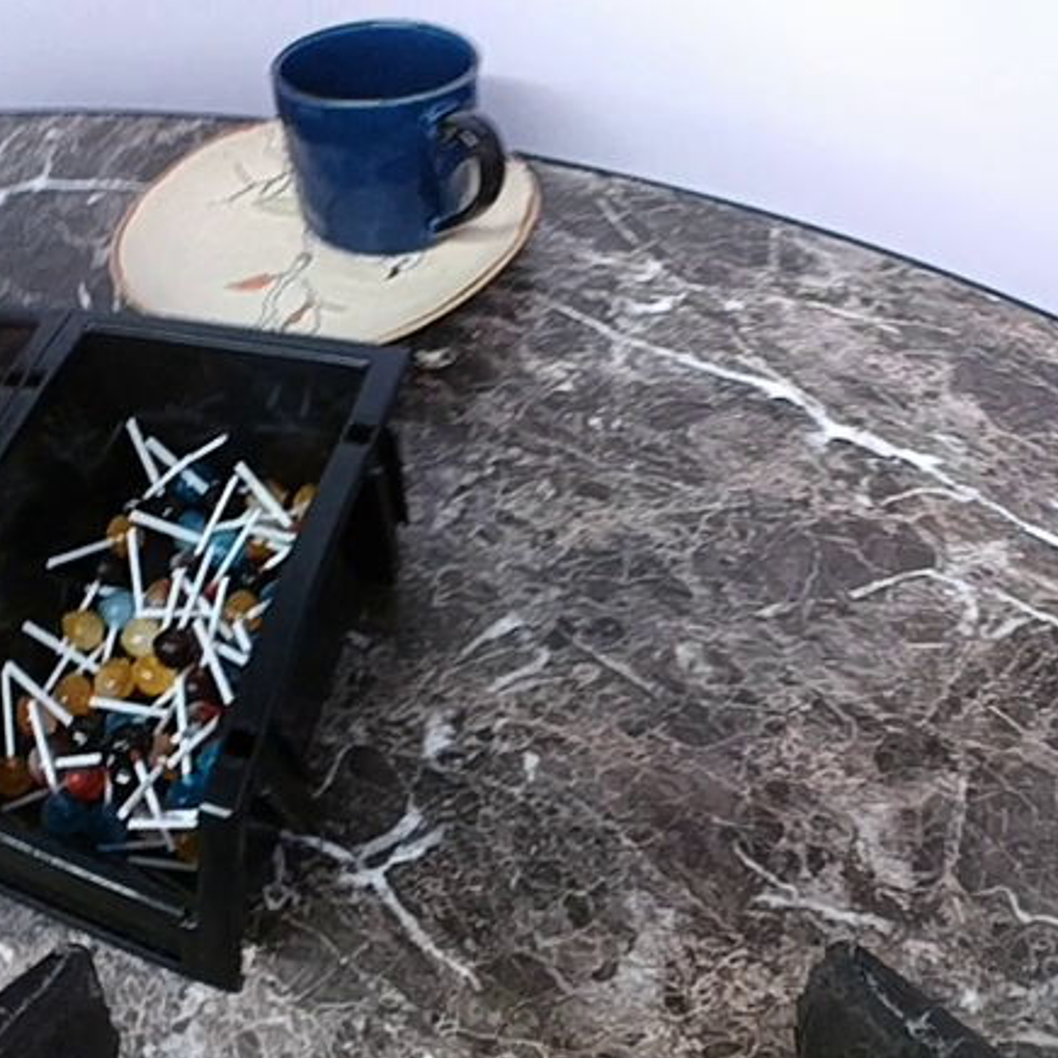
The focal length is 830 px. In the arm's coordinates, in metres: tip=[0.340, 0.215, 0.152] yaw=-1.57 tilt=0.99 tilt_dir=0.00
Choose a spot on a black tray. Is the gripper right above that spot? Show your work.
Black tray: at (299, 404)
Where the gripper would land: (457, 1019)
Gap right in the picture: about -0.050 m
Gap up in the picture: about 0.175 m
Picture right, in the arm's axes = (cos(yaw), sin(yaw)) = (cos(-1.57), sin(-1.57)) = (0.001, -1.000)
Picture up, in the arm's axes = (-sin(yaw), cos(yaw)) = (1.000, 0.001)
Move = gap right * picture right + gap up * picture up = -0.050 * (0.001, -1.000) + 0.175 * (1.000, 0.001) = (0.175, 0.050) m
Goal = tip + move = (0.340, 0.215) + (0.175, 0.050) = (0.515, 0.265) m
Length of the move = sqrt(0.175^2 + 0.050^2) = 0.182 m
Lined up (within 0.02 m)? 0.182 >= 0.02, so no
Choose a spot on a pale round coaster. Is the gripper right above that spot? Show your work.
Pale round coaster: at (214, 246)
Where the gripper would land: (457, 1019)
Gap right in the picture: about -0.118 m
Gap up in the picture: about 0.326 m
Picture right, in the arm's axes = (cos(yaw), sin(yaw)) = (cos(-1.57), sin(-1.57)) = (0.001, -1.000)
Picture up, in the arm's axes = (-sin(yaw), cos(yaw)) = (1.000, 0.001)
Move = gap right * picture right + gap up * picture up = -0.118 * (0.001, -1.000) + 0.326 * (1.000, 0.001) = (0.326, 0.118) m
Goal = tip + move = (0.340, 0.215) + (0.326, 0.118) = (0.666, 0.333) m
Length of the move = sqrt(0.326^2 + 0.118^2) = 0.347 m
Lined up (within 0.02 m)? 0.347 >= 0.02, so no
